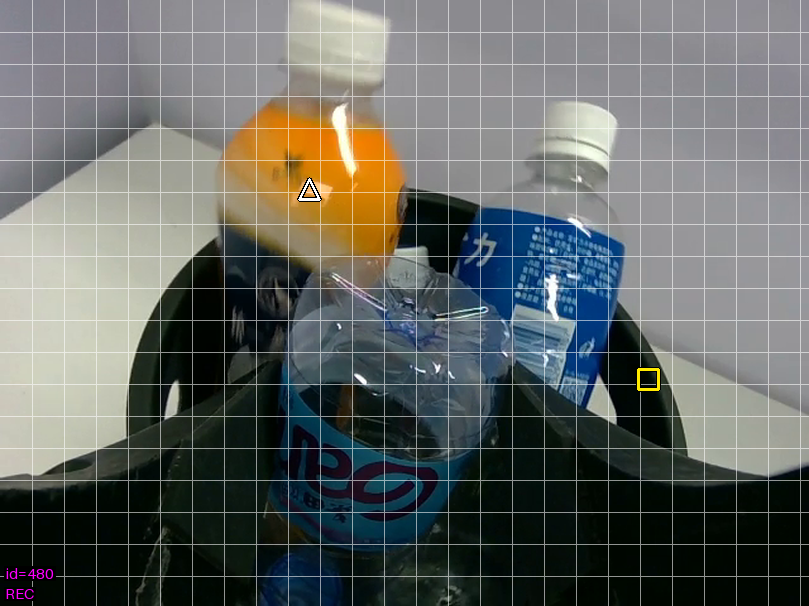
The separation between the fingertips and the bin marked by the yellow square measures 5 inches.
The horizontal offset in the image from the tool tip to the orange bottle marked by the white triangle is 1 inch left.
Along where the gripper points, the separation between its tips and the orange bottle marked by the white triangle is 2 inches.
